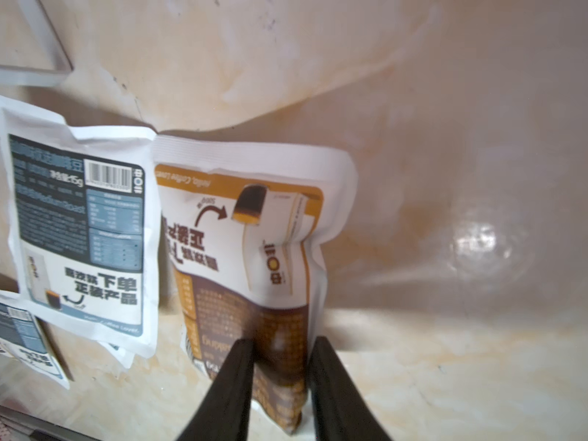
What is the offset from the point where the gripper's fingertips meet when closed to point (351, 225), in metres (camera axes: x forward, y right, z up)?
(0.003, 0.028, 0.047)

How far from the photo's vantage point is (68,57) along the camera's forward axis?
11.3cm

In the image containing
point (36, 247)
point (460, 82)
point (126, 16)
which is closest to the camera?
point (460, 82)

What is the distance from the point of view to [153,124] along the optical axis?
11.2 cm

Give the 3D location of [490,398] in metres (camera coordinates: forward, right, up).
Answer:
(0.106, 0.079, -0.068)

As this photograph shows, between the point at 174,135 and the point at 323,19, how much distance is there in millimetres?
76

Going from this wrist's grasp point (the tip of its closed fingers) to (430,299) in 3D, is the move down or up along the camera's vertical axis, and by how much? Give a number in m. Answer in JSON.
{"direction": "up", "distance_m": 0.021}

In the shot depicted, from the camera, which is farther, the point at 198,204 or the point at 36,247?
the point at 36,247

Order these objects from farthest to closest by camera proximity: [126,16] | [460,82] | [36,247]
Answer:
[36,247], [126,16], [460,82]

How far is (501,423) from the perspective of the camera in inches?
4.31

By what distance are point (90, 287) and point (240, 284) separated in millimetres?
112

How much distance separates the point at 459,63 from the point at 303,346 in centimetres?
9.2

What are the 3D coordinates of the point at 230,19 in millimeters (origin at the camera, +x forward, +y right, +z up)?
(83, -22, 65)

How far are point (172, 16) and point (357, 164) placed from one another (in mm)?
86

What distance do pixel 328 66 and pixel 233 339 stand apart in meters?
0.096

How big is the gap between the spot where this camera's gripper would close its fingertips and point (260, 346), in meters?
0.014

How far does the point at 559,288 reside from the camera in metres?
0.084

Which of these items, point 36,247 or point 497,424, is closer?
point 497,424

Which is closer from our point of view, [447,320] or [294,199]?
[294,199]

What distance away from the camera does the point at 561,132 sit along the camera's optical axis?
6.9 centimetres

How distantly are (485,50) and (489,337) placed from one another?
0.297 ft

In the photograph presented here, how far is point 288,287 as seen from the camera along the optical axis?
8.0cm

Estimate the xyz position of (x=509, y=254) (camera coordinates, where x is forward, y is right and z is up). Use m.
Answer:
(0.085, 0.069, -0.010)

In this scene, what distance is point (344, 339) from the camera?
0.397 feet

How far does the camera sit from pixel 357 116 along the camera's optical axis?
3.26 inches

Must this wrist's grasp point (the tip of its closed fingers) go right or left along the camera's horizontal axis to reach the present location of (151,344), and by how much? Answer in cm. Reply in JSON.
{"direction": "left", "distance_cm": 8.3}

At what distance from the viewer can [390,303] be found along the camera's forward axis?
106 mm
